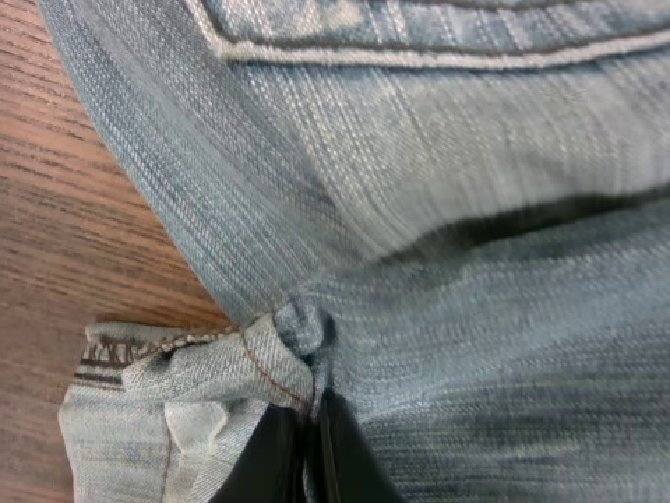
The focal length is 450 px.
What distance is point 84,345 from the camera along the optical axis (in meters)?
0.115

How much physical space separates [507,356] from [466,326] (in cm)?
1.6

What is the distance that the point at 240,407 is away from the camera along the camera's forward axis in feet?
0.398

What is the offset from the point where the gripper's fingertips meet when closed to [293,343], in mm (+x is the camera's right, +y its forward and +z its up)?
(-7, 26, 10)

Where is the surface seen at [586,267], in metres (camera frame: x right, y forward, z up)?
(0.070, 0.129, -0.004)

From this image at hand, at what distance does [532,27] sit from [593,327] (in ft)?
0.278

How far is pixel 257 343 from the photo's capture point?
119 millimetres

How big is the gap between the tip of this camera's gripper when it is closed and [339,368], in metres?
0.029

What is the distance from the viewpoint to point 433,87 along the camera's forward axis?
4.64 inches

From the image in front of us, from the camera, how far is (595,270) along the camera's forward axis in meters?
0.130

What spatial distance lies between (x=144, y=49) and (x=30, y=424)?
0.333 feet

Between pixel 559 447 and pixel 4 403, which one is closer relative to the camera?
pixel 4 403

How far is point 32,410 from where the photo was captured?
0.116m

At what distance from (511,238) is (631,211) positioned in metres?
0.037

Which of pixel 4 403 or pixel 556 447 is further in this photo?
pixel 556 447

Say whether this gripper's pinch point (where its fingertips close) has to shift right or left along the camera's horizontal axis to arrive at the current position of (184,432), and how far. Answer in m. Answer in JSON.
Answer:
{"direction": "left", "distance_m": 0.036}

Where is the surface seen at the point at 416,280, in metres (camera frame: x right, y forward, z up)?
(0.022, 0.124, -0.008)

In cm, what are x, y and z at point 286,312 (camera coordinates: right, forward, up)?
(-1.3, 12.0, -1.6)

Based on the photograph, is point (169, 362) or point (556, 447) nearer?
point (169, 362)

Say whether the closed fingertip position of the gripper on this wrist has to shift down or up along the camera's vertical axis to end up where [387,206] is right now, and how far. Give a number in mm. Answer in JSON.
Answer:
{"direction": "up", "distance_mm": 46}

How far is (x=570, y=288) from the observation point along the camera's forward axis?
12.9 centimetres

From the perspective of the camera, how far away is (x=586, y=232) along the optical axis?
5.09 inches

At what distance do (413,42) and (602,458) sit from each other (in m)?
0.134

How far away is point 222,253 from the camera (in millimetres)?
116
